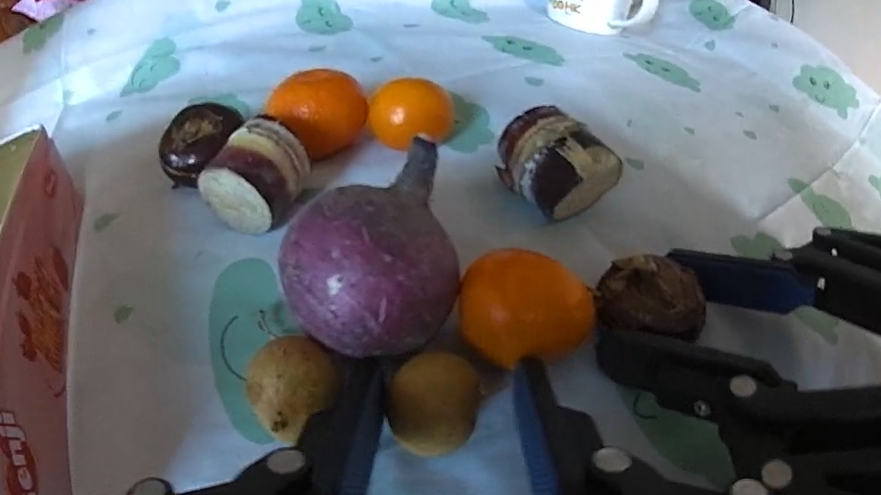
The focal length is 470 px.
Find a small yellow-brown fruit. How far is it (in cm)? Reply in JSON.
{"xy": [434, 389], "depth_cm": 10.7}
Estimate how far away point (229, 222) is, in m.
0.170
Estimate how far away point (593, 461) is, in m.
0.075
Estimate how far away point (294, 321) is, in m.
0.144
